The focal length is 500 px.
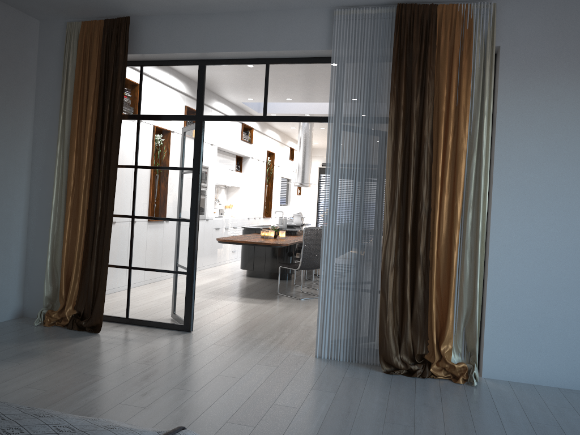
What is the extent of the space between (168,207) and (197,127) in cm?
85

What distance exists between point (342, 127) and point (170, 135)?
181 centimetres

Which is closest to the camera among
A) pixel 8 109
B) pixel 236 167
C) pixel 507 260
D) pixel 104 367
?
pixel 104 367

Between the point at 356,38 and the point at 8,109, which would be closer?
the point at 356,38

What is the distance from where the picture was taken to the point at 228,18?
185 inches

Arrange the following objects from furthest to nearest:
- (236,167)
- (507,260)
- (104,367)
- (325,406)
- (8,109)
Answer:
(236,167) → (8,109) → (507,260) → (104,367) → (325,406)

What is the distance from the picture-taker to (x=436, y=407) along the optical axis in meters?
3.39

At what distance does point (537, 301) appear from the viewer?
3.98 metres

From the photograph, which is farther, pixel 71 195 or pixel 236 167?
pixel 236 167

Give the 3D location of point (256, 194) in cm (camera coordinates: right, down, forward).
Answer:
(-83, -24, 1236)

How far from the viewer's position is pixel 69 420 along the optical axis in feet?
6.12

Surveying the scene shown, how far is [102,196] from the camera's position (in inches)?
191

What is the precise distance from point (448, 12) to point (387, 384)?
301 cm

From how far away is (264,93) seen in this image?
481cm

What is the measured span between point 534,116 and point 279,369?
2864 millimetres

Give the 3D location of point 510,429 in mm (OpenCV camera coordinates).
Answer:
(1360, 1393, 3104)

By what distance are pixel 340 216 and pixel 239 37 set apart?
1906 millimetres

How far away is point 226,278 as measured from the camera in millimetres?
8605

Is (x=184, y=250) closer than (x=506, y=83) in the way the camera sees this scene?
No

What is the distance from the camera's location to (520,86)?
13.3 feet

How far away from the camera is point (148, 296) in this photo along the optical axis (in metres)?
5.09

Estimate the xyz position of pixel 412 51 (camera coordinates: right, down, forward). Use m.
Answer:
(1.01, -1.27, 4.17)

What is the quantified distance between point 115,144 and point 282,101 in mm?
1650
